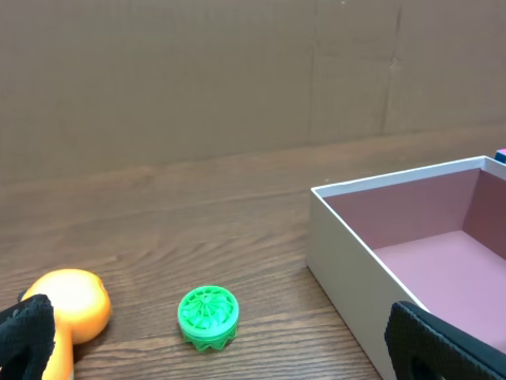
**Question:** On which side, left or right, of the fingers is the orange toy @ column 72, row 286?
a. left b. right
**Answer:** a. left

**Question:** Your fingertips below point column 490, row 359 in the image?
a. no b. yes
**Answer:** a. no

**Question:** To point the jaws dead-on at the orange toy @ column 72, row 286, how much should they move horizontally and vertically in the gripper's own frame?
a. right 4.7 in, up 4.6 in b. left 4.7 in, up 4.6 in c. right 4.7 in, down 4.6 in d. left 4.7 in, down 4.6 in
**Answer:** d. left 4.7 in, down 4.6 in

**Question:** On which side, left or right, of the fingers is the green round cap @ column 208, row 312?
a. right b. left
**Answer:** b. left

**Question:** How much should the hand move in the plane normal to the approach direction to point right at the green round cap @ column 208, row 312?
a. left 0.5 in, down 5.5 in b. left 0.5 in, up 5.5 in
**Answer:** a. left 0.5 in, down 5.5 in

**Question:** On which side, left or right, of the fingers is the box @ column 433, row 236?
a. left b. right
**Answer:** b. right

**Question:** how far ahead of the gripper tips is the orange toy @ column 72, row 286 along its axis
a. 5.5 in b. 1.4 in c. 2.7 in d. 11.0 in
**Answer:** a. 5.5 in

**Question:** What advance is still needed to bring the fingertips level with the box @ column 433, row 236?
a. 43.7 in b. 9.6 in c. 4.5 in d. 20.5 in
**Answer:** b. 9.6 in

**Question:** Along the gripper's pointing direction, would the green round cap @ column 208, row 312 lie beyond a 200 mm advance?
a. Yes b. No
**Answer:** b. No

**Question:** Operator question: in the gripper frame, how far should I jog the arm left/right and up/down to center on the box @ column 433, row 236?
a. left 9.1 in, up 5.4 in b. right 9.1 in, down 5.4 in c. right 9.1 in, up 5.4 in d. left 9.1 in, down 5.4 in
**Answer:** b. right 9.1 in, down 5.4 in

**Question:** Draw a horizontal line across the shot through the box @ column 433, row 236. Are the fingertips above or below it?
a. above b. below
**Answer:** b. below

